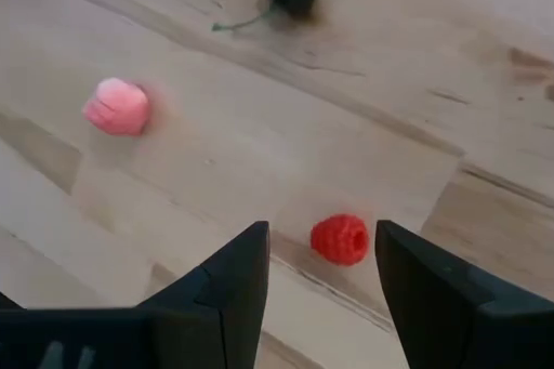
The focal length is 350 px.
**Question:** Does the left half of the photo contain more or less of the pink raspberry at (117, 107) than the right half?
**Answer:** More.

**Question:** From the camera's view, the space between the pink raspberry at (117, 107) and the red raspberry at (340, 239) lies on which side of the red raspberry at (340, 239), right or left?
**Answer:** Left.

